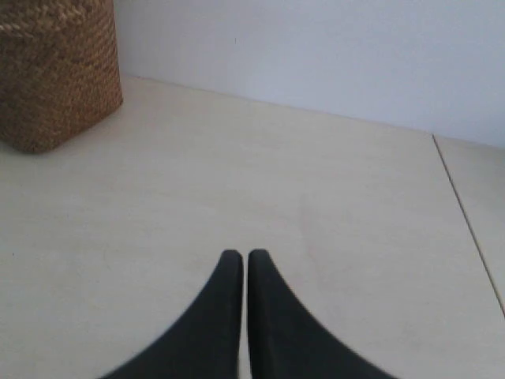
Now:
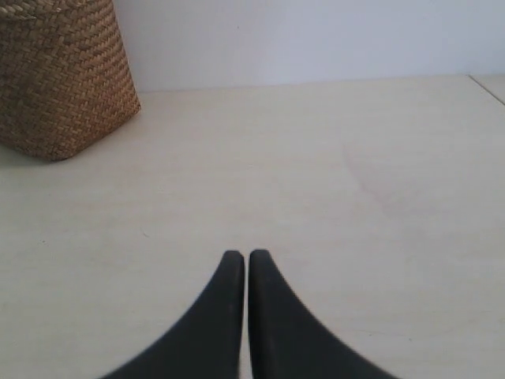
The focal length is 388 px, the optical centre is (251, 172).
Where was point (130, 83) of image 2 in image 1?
[117, 81]
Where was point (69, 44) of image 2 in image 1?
[62, 58]
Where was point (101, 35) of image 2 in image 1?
[96, 46]
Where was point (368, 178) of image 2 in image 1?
[316, 240]
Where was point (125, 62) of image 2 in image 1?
[115, 63]
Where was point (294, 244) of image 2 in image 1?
hidden
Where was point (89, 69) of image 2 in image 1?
[79, 79]
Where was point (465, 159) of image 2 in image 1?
[401, 235]
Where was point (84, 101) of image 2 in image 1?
[69, 107]
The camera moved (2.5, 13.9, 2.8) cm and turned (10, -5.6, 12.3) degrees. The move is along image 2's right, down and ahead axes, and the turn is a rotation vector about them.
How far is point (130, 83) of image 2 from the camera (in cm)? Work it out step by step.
Same point in image 1: (117, 81)
Lens distortion: small
Corrected for the turn = (117, 81) rotated by (-10, 5.6, -12.3) degrees = (152, 176)
Parallax in y = 176 − 83 = 93 px
Pixels from centre = 176 − 172 = 4 px
Depth = (focal length × move down − pixels from centre × move ahead) ÷ parallax = (388 × 13.9 − 4 × 2.8) ÷ 93 = (5393.2 − 11.2) ÷ 93 = 5382 ÷ 93 = 57.9 cm
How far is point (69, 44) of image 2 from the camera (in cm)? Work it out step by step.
Same point in image 1: (62, 58)
Lens distortion: small
Corrected for the turn = (62, 58) rotated by (-10, 5.6, -12.3) degrees = (100, 167)
Parallax in y = 167 − 44 = 123 px
Pixels from centre = 167 − 172 = -5 px
Depth = (focal length × move down − pixels from centre × move ahead) ÷ parallax = (388 × 13.9 − (-5) × 2.8) ÷ 123 = (5393.2 − (-14)) ÷ 123 = 5407.2 ÷ 123 = 44.0 cm
